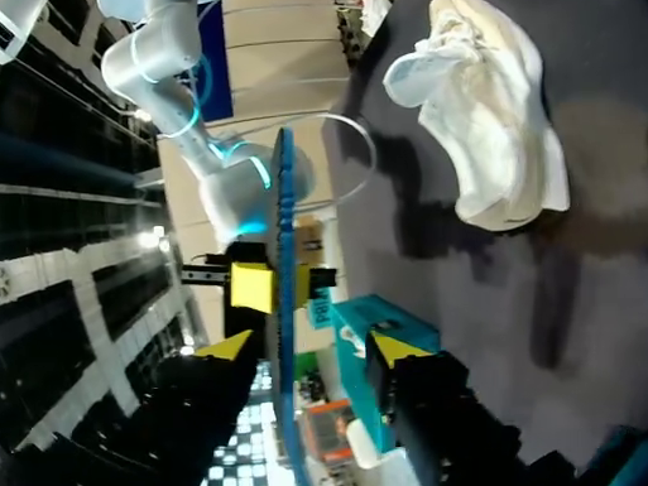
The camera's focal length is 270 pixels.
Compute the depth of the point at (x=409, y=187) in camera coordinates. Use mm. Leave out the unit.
505

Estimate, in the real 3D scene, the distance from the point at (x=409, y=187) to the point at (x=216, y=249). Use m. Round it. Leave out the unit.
2.09

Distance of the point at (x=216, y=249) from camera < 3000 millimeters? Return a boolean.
True

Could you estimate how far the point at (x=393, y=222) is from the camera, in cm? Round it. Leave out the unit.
61

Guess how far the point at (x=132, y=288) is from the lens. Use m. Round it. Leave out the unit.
4.37

